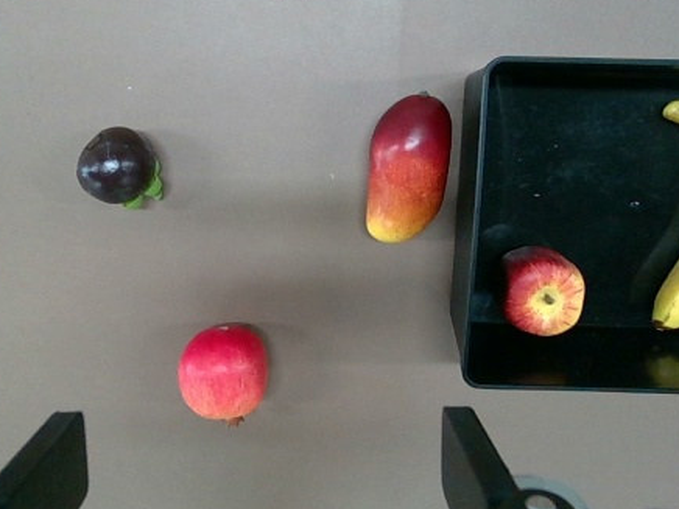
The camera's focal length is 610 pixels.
range to the pomegranate from gripper tips:
33.8 centimeters
TCP to the box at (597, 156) along tool axis:
34.6 centimeters
offset from gripper axis to the box:
Right 25.4 centimeters, then up 6.5 centimeters
